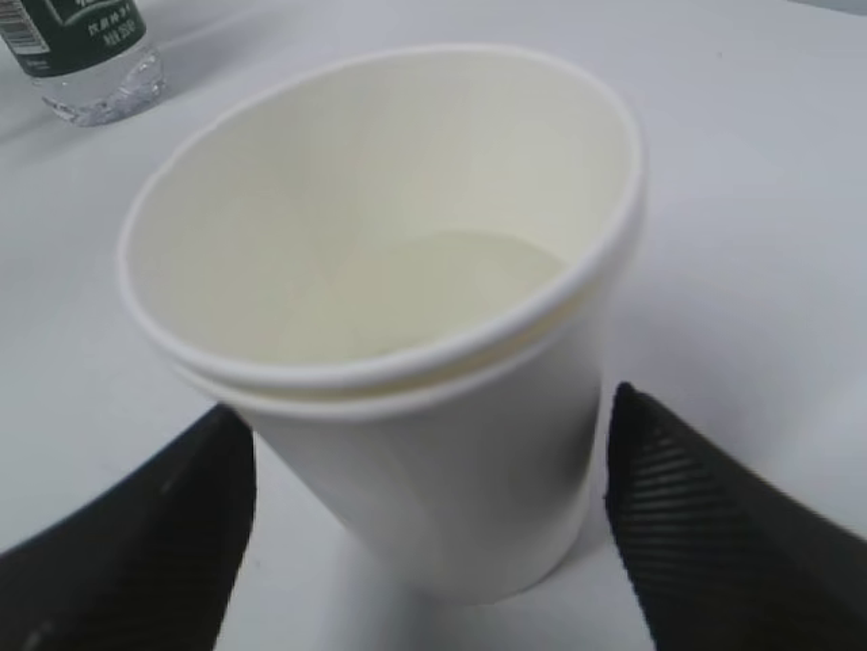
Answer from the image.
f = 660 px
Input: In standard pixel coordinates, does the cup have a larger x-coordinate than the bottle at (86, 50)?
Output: yes
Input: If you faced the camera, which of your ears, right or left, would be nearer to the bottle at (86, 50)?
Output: right
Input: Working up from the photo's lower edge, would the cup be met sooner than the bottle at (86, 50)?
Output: yes
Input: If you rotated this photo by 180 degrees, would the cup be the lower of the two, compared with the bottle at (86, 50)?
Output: no
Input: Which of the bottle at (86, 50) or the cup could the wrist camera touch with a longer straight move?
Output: the bottle
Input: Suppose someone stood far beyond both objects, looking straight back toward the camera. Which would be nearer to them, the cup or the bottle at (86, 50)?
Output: the bottle
